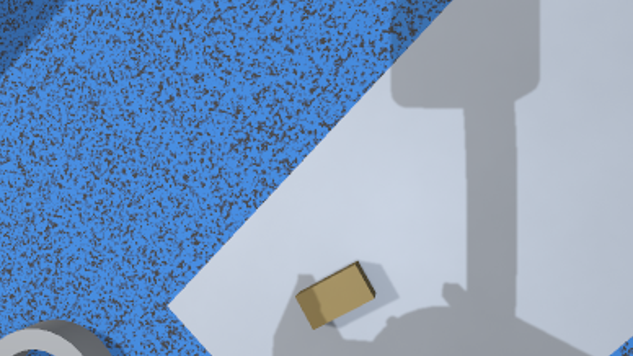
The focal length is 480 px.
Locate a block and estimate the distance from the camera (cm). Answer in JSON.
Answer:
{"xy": [335, 294], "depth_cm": 30.0}

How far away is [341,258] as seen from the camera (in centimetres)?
31.6

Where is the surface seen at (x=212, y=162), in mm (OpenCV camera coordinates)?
(-73, -11, 333)

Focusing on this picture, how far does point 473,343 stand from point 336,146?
0.494ft

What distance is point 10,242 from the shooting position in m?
0.36

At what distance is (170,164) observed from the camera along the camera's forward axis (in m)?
0.34

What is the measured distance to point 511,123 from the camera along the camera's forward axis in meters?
0.30

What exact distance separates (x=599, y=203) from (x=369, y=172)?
0.443ft

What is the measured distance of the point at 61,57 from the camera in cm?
35.6

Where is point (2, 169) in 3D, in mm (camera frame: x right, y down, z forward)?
(-246, -7, 365)

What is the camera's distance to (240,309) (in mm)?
329

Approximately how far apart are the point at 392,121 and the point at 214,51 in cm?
13.3

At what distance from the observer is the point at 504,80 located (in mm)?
299

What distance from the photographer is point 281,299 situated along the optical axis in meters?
0.32
